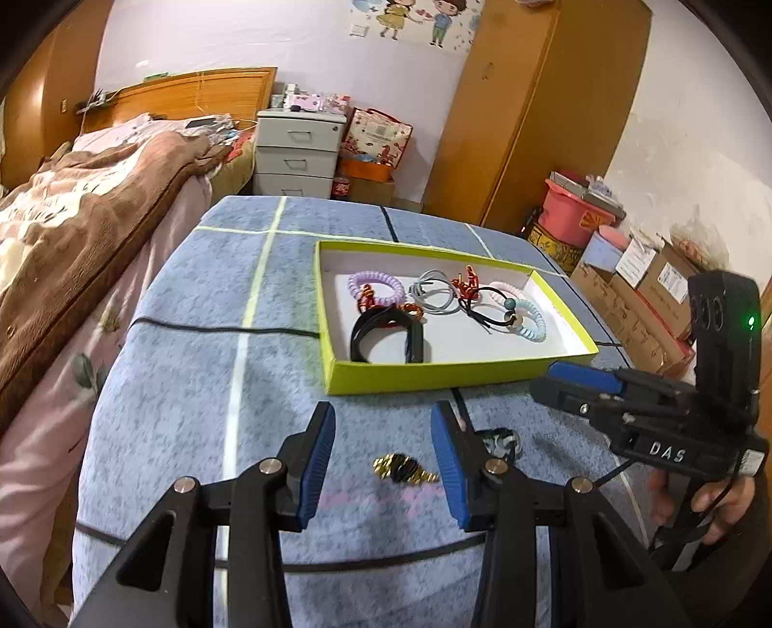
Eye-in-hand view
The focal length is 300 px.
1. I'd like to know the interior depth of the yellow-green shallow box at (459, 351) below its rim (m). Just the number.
0.03
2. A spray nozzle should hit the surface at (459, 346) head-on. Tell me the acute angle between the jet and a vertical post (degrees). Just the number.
2
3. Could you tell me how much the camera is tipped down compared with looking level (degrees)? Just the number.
38
